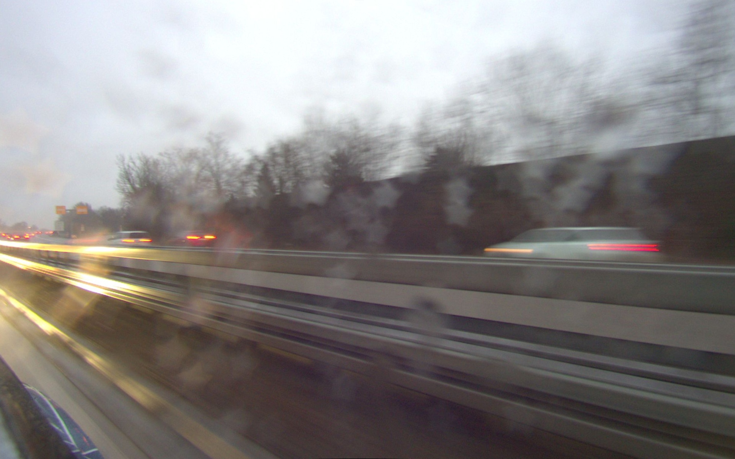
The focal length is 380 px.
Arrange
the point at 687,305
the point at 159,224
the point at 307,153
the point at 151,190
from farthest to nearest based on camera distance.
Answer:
the point at 151,190 → the point at 159,224 → the point at 307,153 → the point at 687,305

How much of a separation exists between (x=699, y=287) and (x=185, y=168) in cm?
5705

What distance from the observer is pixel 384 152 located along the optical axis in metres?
26.8

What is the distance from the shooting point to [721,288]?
166cm

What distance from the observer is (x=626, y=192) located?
777 inches

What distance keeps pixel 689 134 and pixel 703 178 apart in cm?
279

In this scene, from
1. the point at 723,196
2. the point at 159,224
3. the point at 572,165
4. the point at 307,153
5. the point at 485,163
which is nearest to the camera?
the point at 723,196

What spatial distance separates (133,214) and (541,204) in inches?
2686

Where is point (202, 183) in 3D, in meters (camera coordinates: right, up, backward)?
(-18.21, 4.98, -43.68)

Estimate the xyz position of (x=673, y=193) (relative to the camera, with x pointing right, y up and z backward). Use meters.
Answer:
(13.83, 1.48, -16.93)

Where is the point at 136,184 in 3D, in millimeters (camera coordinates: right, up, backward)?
(-34068, 6411, -57649)

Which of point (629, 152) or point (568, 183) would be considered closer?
point (568, 183)

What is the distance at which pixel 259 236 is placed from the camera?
35.6 meters

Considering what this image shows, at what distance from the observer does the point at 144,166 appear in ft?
192

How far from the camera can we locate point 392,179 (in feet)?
97.9

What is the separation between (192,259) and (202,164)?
4261 centimetres

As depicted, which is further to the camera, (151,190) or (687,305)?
(151,190)

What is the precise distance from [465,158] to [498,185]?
133 inches

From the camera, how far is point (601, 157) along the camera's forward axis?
67.0ft

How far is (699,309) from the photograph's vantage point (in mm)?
1685

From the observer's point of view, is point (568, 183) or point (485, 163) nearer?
point (568, 183)

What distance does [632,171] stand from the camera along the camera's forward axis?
1950 cm

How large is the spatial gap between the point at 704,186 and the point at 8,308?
2559 centimetres
